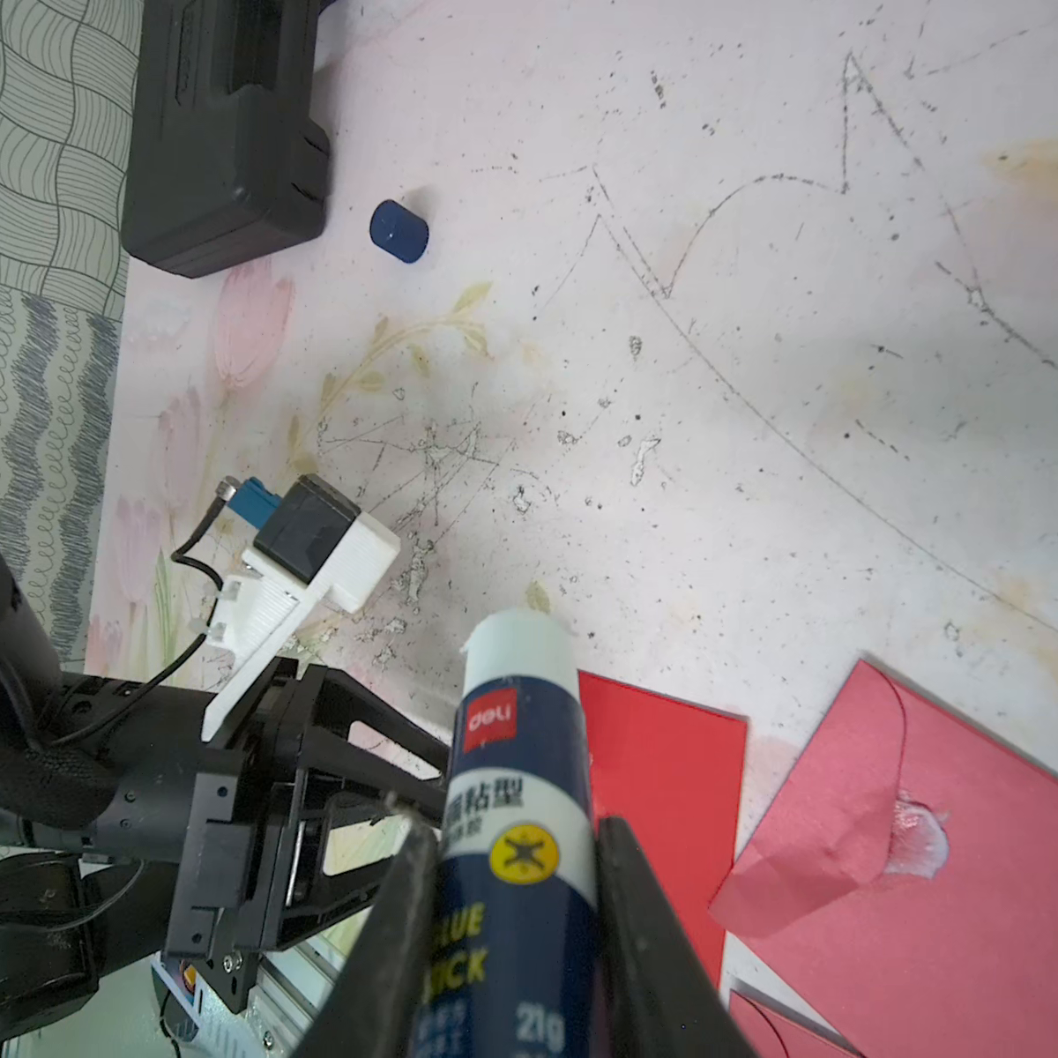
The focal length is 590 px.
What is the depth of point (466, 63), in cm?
34.2
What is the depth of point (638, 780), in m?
0.254
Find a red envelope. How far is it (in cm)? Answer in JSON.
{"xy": [1054, 953], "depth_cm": 17.5}
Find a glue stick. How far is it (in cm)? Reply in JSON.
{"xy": [513, 945], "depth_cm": 7.0}
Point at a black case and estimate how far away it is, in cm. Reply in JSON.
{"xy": [226, 196], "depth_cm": 37.3}
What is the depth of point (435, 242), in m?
0.348
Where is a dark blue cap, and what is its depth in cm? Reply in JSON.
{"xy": [396, 226], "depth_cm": 33.6}
